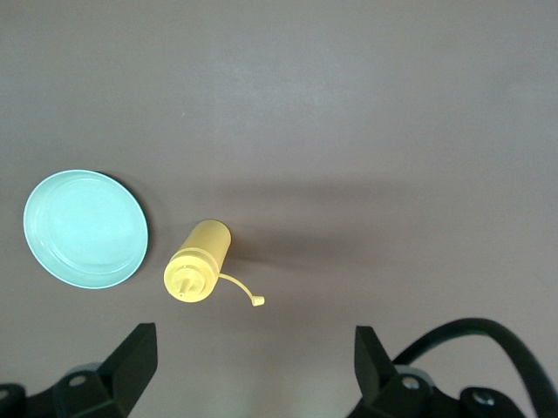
measured distance the surface at (x=536, y=44) to the surface at (x=312, y=114) ... 338 mm
the surface at (x=536, y=44) depth (from camera) ... 487 mm
the surface at (x=160, y=70) z-depth ... 501 mm
the surface at (x=312, y=114) depth (from camera) ... 513 mm
the surface at (x=521, y=44) camera depth ... 487 mm
estimated depth of the surface at (x=301, y=181) ... 537 mm
straight-line distance the surface at (x=521, y=44) to the surface at (x=349, y=141) ... 282 mm
